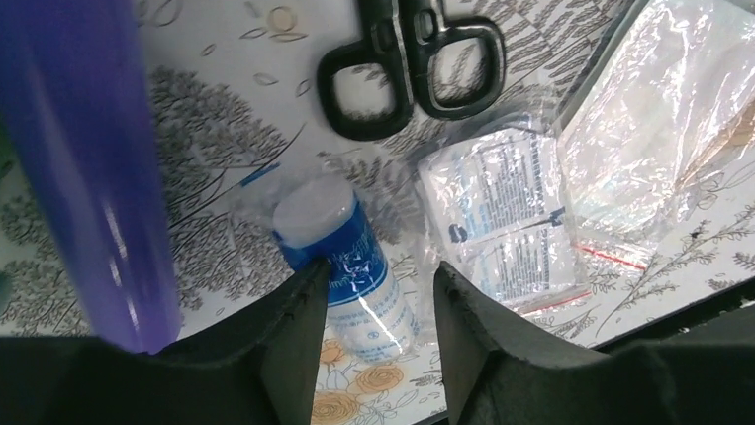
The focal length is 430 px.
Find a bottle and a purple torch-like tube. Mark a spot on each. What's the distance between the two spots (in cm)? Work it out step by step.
Bottle: pixel (320, 222), depth ~ 14.0 cm
Purple torch-like tube: pixel (48, 23), depth ~ 8.8 cm
Gap in the image plane ~ 6.5 cm
Depth gap = 14.0 - 8.8 = 5.2 cm
Distance = sqrt(gap in the image plane**2 + depth gap**2) = sqrt(6.5**2 + 5.2**2) = 8.3 cm
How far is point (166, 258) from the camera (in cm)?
14.9
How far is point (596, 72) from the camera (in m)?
0.15
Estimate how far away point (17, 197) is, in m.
0.15
